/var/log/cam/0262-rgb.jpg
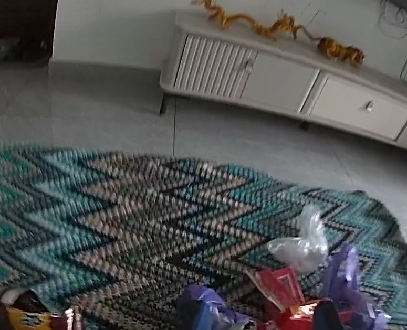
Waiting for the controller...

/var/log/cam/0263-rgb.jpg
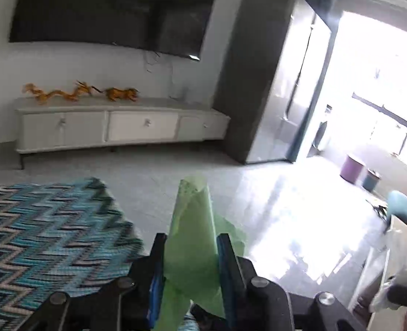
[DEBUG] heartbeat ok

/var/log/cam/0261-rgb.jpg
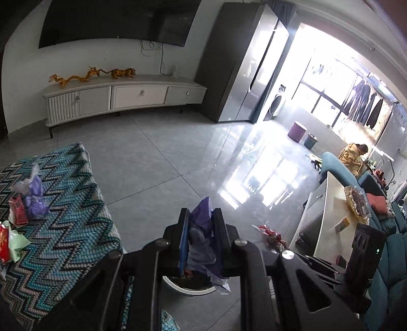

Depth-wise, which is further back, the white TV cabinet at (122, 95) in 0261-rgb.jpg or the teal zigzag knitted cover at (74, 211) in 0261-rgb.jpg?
white TV cabinet
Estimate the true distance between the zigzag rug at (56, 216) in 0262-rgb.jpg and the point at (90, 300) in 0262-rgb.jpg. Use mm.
90
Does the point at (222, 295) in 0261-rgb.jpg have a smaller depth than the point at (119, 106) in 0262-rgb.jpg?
yes
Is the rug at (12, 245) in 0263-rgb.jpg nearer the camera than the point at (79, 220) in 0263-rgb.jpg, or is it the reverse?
rug at (12, 245) in 0263-rgb.jpg
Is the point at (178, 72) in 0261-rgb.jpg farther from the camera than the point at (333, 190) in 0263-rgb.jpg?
no
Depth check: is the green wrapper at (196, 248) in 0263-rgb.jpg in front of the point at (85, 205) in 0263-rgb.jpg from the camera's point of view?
yes
